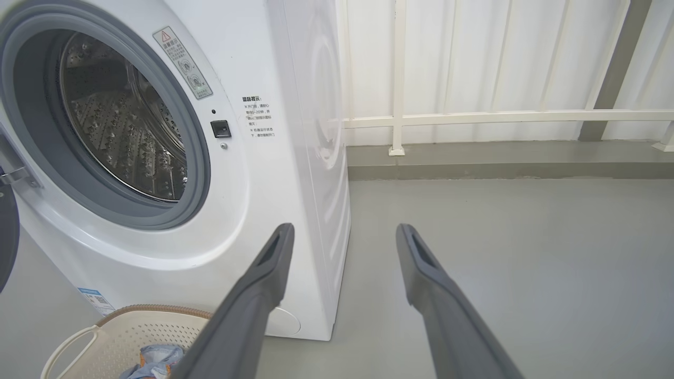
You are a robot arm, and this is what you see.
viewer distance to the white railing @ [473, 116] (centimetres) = 103.1
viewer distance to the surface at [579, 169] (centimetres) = 96.2
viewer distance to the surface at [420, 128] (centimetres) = 120.4
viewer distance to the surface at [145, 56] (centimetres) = 28.4
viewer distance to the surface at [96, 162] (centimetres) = 47.0
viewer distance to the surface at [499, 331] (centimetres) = 50.6
